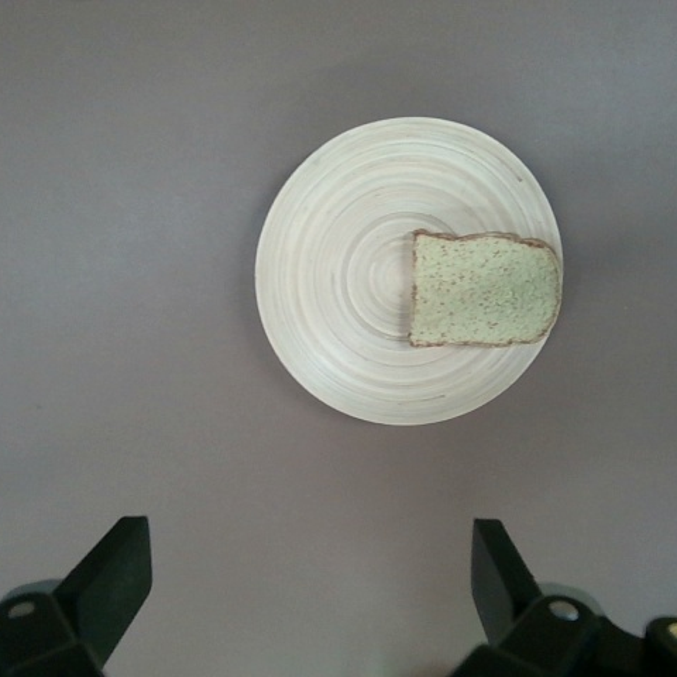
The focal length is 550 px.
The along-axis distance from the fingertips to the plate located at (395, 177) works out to 14.9 inches.
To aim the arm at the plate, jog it 2.3 inches to the right and 7.5 inches up.
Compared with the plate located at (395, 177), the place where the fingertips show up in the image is lower.
